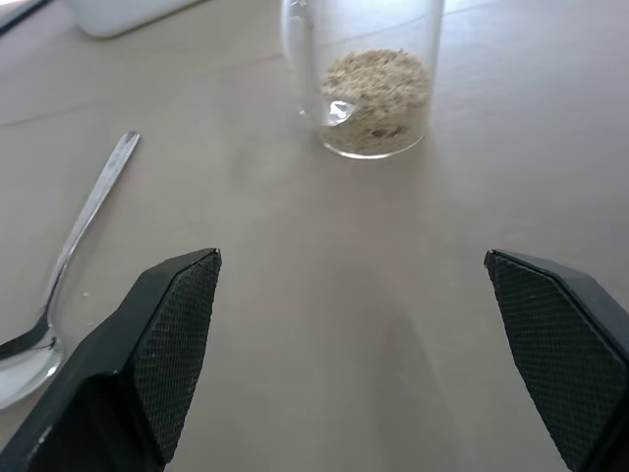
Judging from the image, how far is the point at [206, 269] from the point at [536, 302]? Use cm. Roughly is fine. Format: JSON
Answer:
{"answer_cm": 7}
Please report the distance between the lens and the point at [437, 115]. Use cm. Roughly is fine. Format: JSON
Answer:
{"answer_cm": 19}
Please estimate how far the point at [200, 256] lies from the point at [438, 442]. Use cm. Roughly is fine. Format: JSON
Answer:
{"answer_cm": 8}
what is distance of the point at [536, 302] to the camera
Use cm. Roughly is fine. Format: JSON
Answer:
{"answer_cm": 8}
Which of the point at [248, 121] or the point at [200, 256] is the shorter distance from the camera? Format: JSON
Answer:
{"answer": "point at [200, 256]"}
